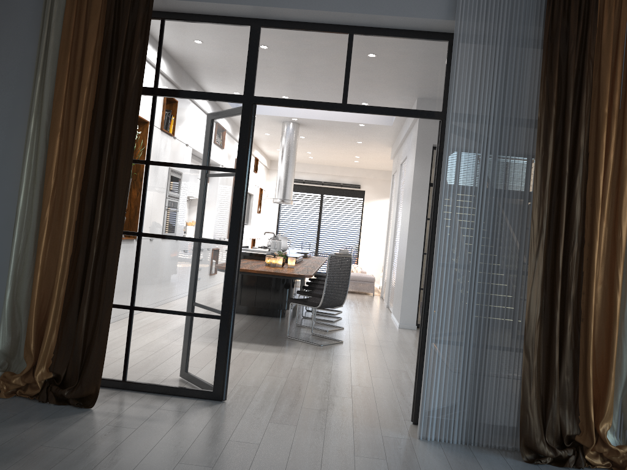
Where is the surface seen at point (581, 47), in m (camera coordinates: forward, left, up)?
(3.43, -1.69, 1.10)

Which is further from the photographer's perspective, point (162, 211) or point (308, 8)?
point (162, 211)

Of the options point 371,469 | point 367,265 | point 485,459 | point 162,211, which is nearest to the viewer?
point 371,469

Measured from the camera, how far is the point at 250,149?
3.81 m

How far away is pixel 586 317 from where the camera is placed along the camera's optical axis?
3323 millimetres

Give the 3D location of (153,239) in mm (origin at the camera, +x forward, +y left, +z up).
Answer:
(3847, 1130, -133)

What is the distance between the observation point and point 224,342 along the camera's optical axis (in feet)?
12.4

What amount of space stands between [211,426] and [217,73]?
2368 mm

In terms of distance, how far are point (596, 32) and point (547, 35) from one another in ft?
1.08

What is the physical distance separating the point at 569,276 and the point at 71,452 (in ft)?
9.74

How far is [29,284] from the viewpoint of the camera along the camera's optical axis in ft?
11.8

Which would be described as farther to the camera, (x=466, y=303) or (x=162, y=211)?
(x=162, y=211)

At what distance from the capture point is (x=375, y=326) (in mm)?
7773

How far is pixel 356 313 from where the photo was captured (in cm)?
892

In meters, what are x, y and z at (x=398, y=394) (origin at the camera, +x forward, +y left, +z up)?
(4.39, -0.69, -1.41)

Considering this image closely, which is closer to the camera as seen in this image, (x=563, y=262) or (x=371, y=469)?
(x=371, y=469)

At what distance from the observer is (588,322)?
3281 mm

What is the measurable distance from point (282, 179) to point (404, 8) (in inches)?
275

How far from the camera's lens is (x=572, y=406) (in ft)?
10.8

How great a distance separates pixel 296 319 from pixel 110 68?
4.41m

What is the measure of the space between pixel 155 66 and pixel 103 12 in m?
0.47

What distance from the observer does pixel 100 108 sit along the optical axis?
3565 millimetres

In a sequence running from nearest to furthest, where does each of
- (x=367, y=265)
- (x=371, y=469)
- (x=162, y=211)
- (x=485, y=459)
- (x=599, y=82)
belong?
(x=371, y=469) < (x=485, y=459) < (x=599, y=82) < (x=162, y=211) < (x=367, y=265)
